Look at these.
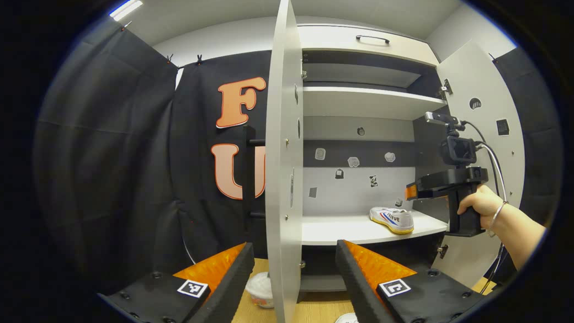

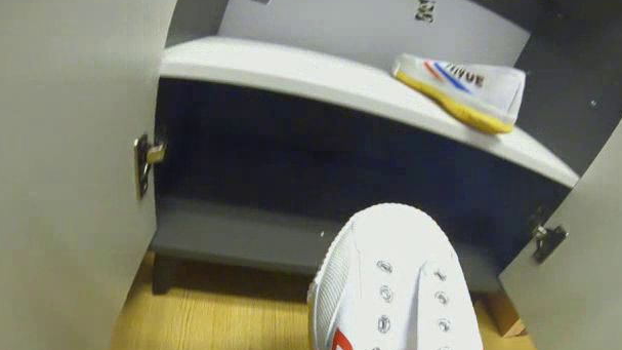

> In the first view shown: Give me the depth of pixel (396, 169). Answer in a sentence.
It's about 653 mm away.
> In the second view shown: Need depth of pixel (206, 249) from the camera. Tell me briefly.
402 mm or so.
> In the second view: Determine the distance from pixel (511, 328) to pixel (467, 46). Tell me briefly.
Roughly 603 mm in a straight line.
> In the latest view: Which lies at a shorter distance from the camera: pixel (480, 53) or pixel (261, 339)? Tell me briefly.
Looks like pixel (261, 339).
